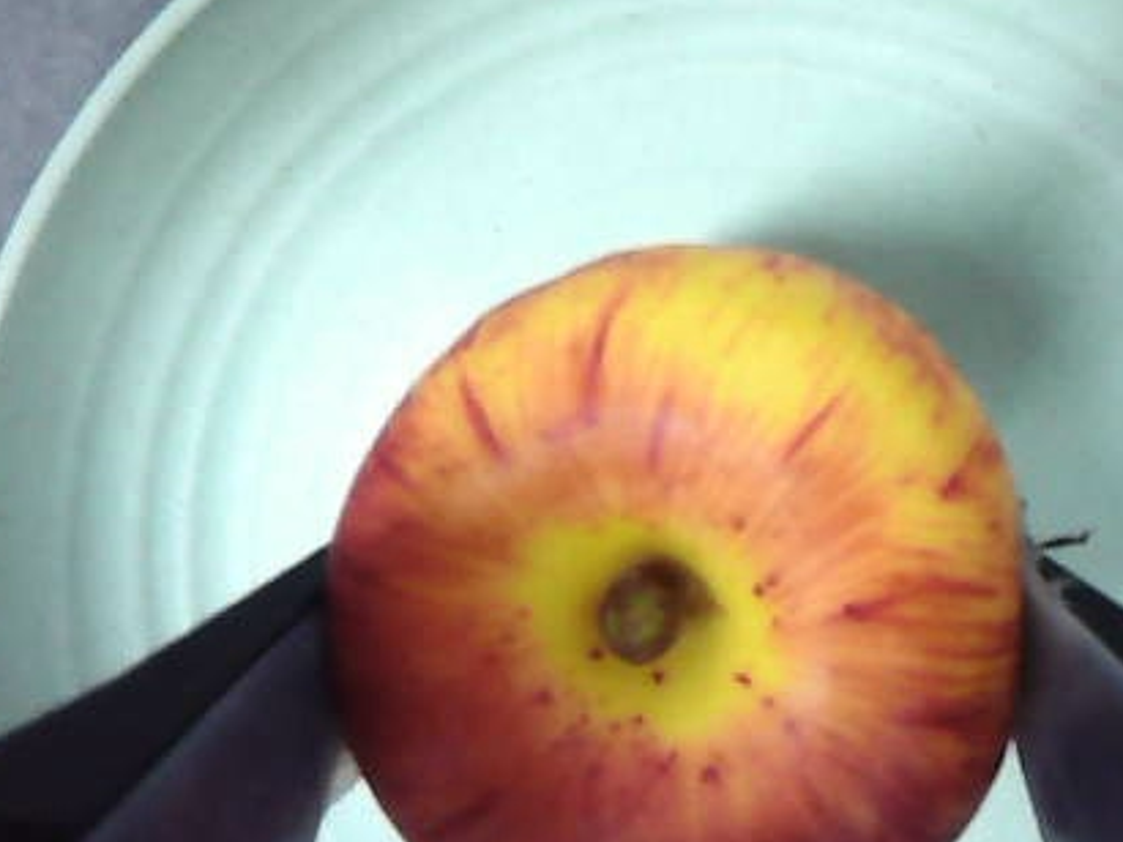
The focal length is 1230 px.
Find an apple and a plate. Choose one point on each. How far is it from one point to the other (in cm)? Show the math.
Apple: pixel (678, 548), depth: about 10.5 cm
Plate: pixel (897, 28), depth: about 16.4 cm
Difference in the image plane: about 6.6 cm
Depth difference = 16.4 - 10.5 = 5.9 cm
Straight-line distance = sqrt(difference in the image plane^2 + depth difference^2) = sqrt(6.6^2 + 5.9^2) = 8.9 cm
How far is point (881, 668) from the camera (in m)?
0.103
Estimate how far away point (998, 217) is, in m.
0.167
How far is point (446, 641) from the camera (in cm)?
10.6
